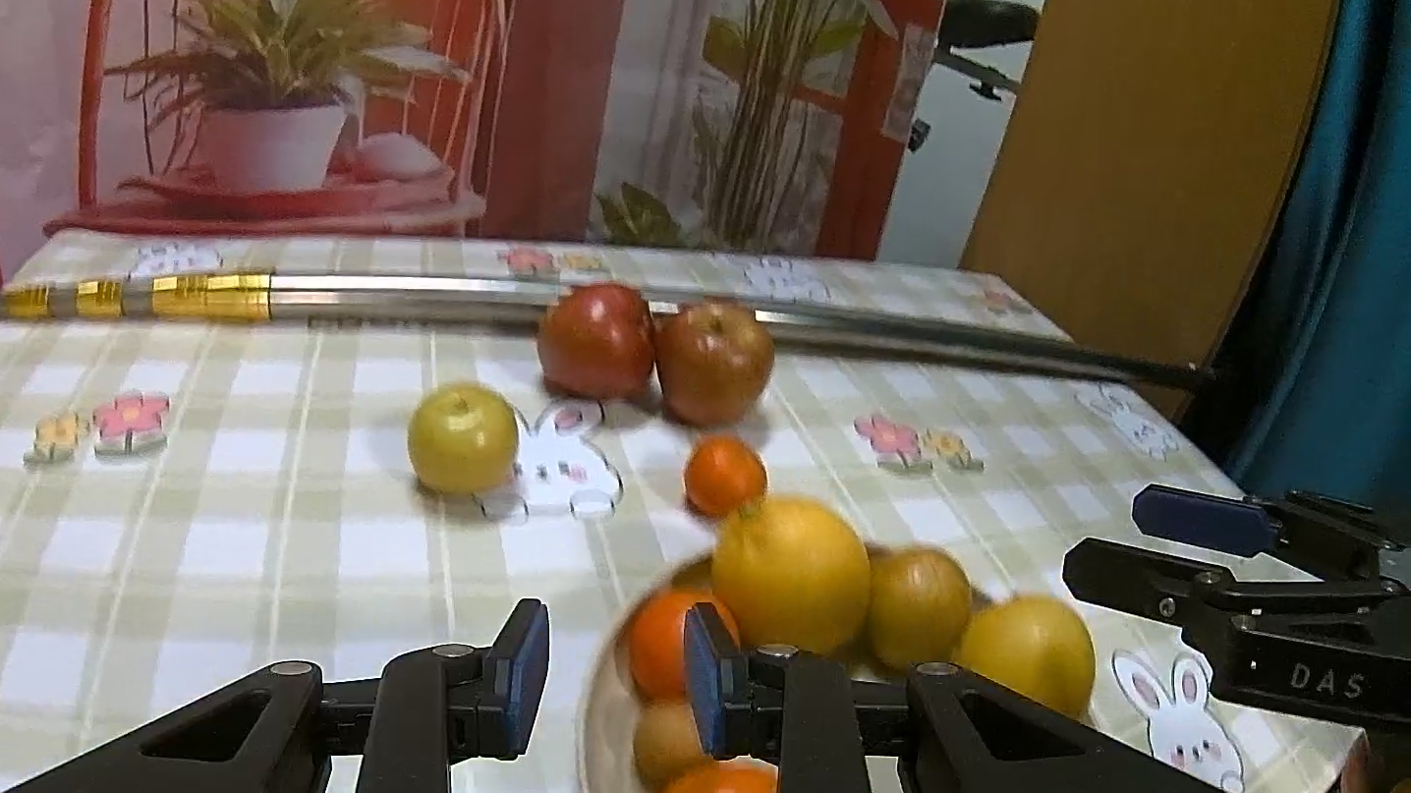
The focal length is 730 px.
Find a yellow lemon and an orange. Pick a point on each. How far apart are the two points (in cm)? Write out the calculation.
Yellow lemon: at (791, 568), depth ~ 22.2 cm
Orange: at (725, 475), depth ~ 30.3 cm
Offset in the image plane ~ 2.7 cm
Depth offset = 30.3 - 22.2 = 8.1 cm
Straight-line distance = sqrt(offset in the image plane**2 + depth offset**2) = sqrt(2.7**2 + 8.1**2) = 8.5 cm
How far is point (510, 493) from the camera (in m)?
0.307
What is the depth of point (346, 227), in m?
0.671
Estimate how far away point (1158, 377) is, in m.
0.541
